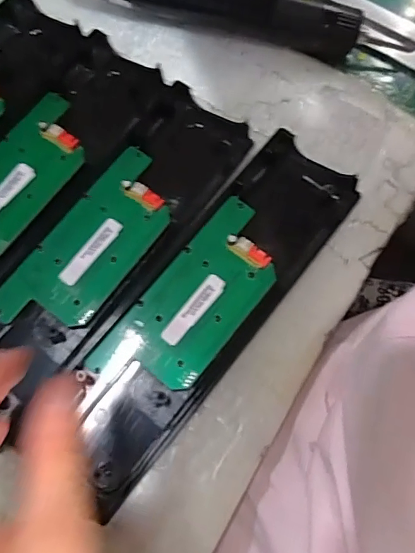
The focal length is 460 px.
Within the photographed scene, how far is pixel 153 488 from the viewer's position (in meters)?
0.258

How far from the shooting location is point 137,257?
0.282 meters

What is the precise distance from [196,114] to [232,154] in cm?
3.9

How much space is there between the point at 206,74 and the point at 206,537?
0.982ft

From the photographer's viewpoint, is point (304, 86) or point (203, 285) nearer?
point (203, 285)

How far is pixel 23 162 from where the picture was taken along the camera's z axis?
0.287 m

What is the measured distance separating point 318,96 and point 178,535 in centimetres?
29.4

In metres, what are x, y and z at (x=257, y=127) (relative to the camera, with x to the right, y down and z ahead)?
(0.034, -0.106, 0.327)

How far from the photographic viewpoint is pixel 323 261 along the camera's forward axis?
11.89 inches

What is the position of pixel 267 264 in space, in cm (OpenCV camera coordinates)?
(3.5, -0.8, 28.4)

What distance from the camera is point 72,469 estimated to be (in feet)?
0.515

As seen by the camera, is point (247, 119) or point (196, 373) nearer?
point (196, 373)

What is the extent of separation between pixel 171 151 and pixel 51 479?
219 millimetres

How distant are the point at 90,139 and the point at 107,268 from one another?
0.308 ft

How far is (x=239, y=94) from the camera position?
1.093ft

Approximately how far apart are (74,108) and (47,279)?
0.123 meters

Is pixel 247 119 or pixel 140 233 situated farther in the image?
pixel 247 119

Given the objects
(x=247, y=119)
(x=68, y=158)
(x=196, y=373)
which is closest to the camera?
(x=196, y=373)

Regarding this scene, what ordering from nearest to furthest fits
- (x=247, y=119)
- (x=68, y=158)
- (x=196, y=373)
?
(x=196, y=373) < (x=68, y=158) < (x=247, y=119)

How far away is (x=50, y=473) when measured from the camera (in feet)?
0.501

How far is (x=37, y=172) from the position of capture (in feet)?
0.946

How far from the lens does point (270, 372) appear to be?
0.281 m

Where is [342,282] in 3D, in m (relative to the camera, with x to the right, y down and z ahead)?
(0.083, 0.003, 0.302)
